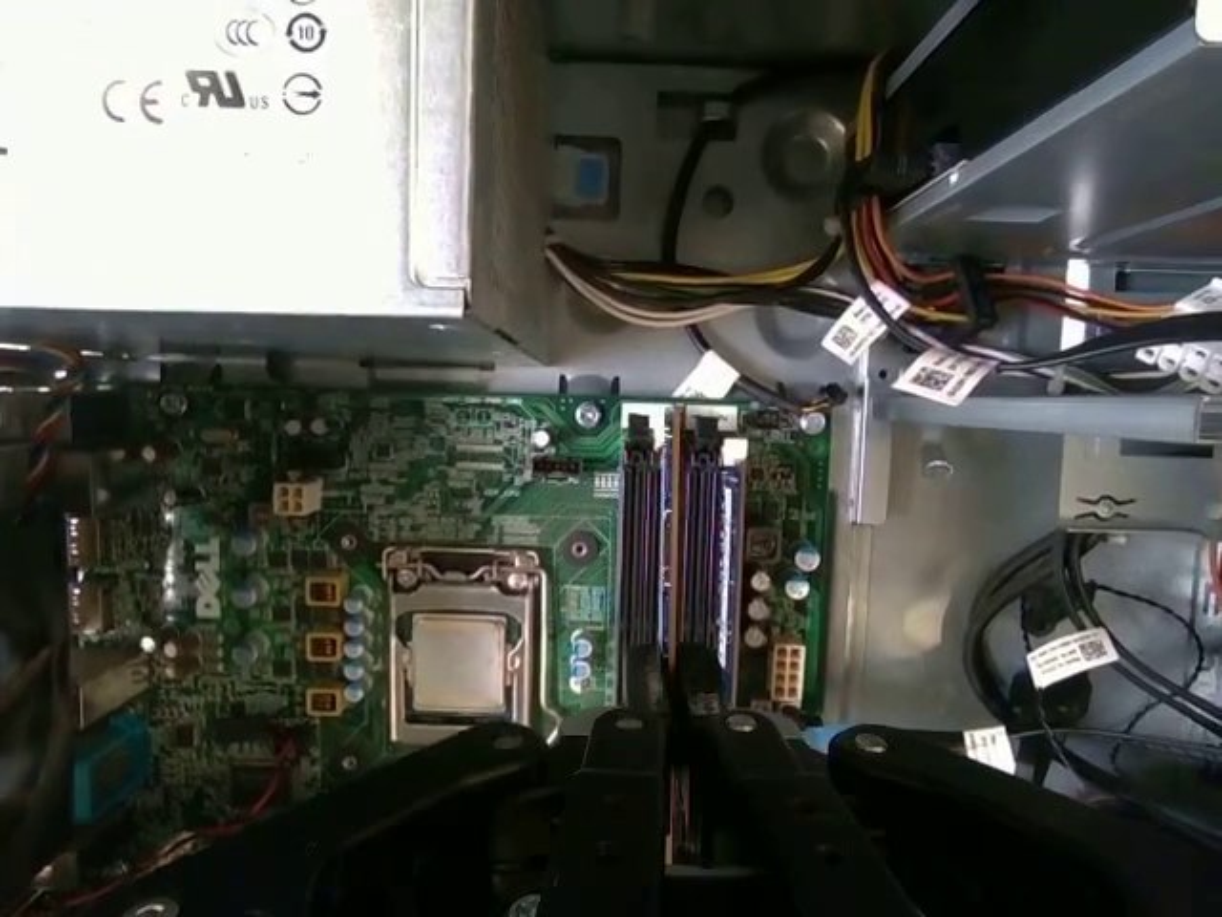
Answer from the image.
- true width of the square silver processor at pixel x=455, y=669 (mm): 30
